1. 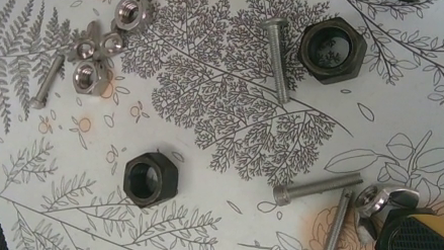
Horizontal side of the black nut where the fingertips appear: left
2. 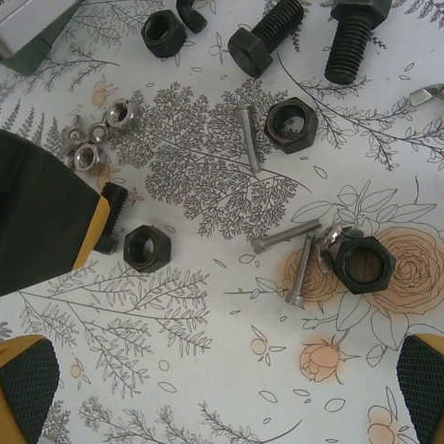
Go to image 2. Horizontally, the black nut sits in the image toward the right.
